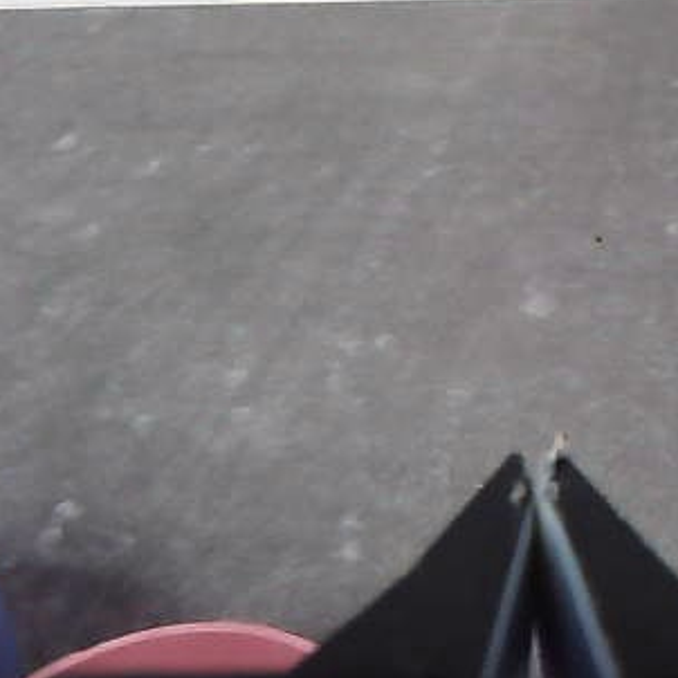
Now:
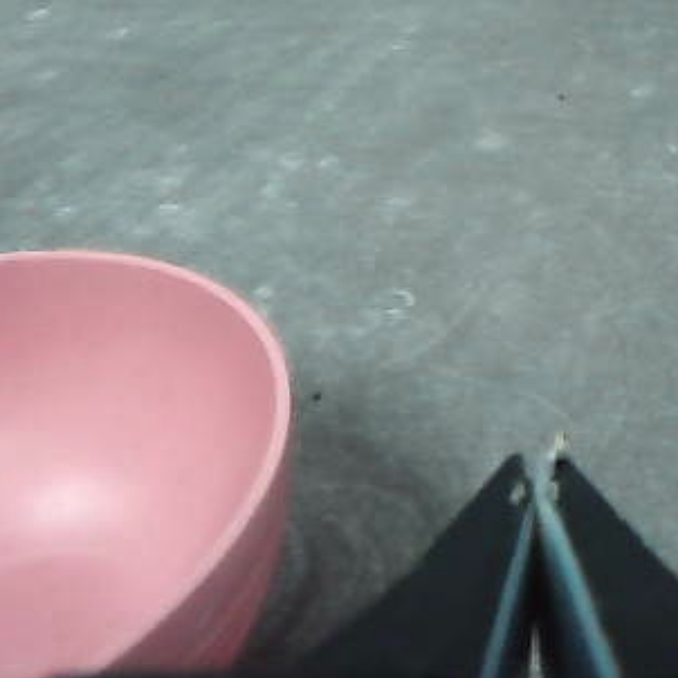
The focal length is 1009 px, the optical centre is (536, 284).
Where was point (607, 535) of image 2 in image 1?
on the gripper
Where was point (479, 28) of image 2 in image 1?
[506, 143]
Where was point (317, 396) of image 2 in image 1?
hidden
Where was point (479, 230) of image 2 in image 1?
[542, 428]
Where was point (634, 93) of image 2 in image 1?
[669, 230]
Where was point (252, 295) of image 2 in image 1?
[340, 527]
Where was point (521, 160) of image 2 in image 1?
[571, 330]
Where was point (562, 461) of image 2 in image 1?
on the gripper
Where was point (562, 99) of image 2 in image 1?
[600, 243]
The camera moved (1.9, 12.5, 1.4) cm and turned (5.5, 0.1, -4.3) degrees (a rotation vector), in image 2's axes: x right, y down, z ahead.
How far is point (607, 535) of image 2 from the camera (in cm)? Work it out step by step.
Same point in image 1: it moves with the camera, so can't triangulate
Depth by eye ≈ 10.5 cm
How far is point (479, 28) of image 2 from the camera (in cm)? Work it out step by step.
Same point in image 1: (506, 143)
Lens distortion: small
Corrected for the turn = (506, 143) rotated by (-5.5, -0.1, 4.3) degrees = (511, 239)
Parallax in y = 239 - 28 = 211 px
Pixels from centre = 239 - 284 = -45 px
Depth = (focal length · move down - pixels from centre · move ahead) / parallax = (1009 · 12.5 - (-45) · 1.4) / 211 = (12612.5 - (-63)) / 211 = 12675.5 / 211 = 60.1 cm
